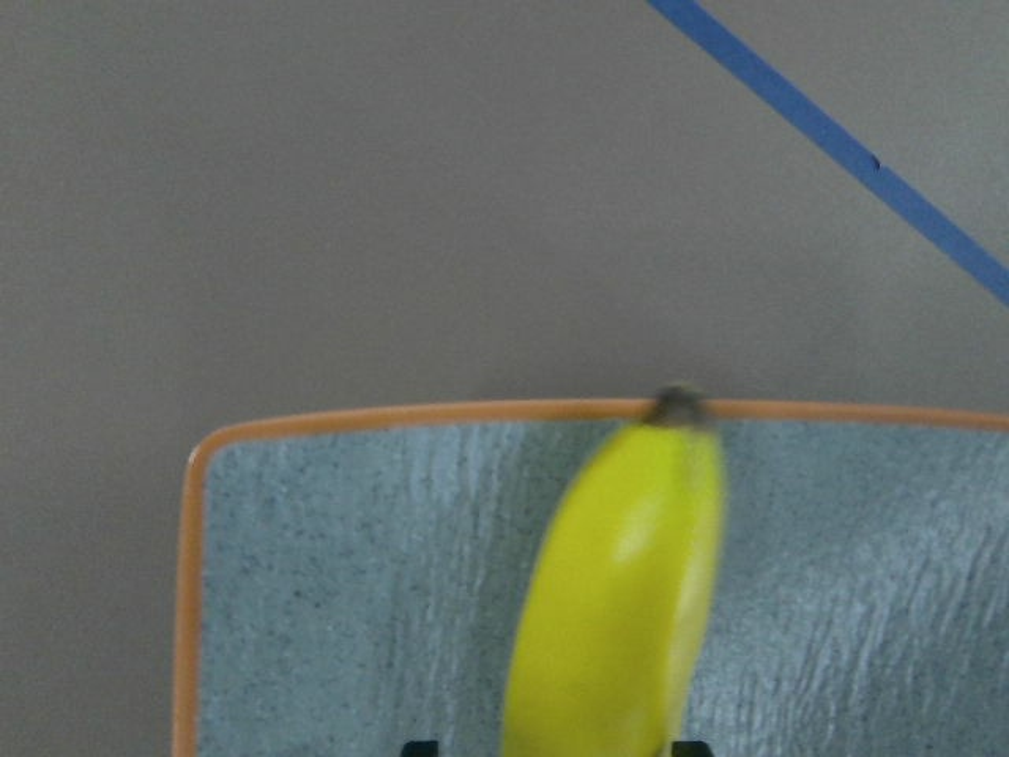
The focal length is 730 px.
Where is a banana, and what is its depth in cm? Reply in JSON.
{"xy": [618, 600], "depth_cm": 13.3}
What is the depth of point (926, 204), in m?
0.240
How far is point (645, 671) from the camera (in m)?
0.135
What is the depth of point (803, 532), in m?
0.179
